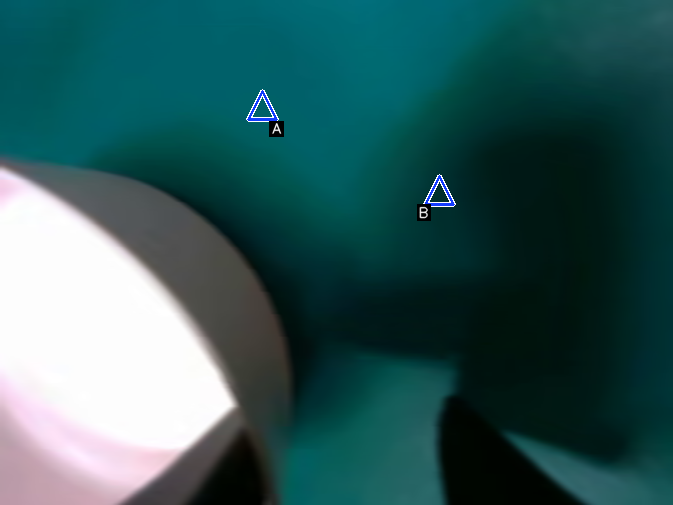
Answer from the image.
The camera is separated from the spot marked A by 10.9 cm.
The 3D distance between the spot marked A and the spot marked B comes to 4.7 cm.
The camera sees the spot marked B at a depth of 9.6 cm.
